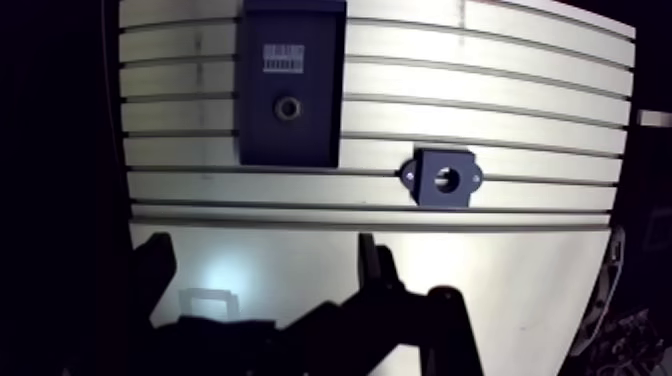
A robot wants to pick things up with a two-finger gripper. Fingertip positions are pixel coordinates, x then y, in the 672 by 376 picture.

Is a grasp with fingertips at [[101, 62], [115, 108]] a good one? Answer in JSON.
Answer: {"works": true}

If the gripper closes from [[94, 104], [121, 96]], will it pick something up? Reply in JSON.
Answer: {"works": true}

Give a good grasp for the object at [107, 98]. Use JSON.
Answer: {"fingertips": [[104, 55], [113, 116]]}

